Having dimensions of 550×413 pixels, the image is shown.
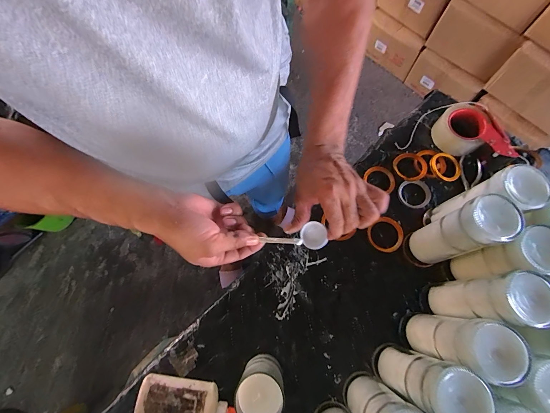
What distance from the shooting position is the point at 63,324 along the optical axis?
113.3 centimetres

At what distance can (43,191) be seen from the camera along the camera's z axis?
0.947 ft

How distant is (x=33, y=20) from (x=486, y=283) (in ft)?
1.74

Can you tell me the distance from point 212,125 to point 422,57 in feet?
4.73

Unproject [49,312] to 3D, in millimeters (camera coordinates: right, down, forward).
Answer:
(-959, 449, 1147)

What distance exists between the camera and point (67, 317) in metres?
1.14

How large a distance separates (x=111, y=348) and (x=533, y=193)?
1.38 m

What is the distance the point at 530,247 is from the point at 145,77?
477 mm

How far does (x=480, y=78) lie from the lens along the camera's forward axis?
1.19m

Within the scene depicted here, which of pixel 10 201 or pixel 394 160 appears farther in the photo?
pixel 394 160

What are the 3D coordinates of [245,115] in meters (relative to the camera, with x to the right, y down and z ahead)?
(-0.033, -0.100, 0.298)

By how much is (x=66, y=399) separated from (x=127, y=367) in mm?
245

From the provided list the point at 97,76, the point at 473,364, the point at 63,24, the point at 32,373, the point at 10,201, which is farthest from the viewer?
the point at 32,373

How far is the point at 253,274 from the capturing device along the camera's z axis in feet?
1.77

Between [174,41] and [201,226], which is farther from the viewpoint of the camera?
[201,226]

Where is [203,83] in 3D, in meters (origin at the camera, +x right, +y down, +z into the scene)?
(-0.064, -0.110, 0.242)

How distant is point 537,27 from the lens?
0.97 metres

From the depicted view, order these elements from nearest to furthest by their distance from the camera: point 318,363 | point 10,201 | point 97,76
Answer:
point 97,76
point 10,201
point 318,363

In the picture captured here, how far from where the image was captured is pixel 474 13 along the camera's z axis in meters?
1.08

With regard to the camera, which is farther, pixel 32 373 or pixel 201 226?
pixel 32 373

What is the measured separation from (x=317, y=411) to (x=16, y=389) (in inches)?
50.64

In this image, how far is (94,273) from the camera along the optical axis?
120.5 centimetres

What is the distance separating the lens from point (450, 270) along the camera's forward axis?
1.719ft
